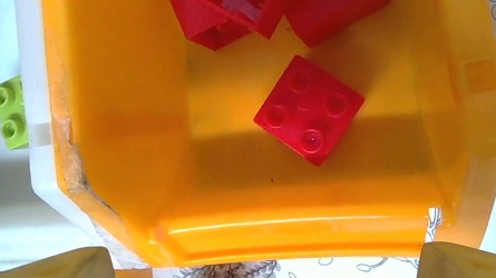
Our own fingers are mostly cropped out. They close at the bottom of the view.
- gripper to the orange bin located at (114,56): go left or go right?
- left
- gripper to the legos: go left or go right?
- right
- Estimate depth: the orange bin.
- 14.8 centimetres
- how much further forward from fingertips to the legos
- 7.8 centimetres
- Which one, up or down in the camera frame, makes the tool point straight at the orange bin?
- up
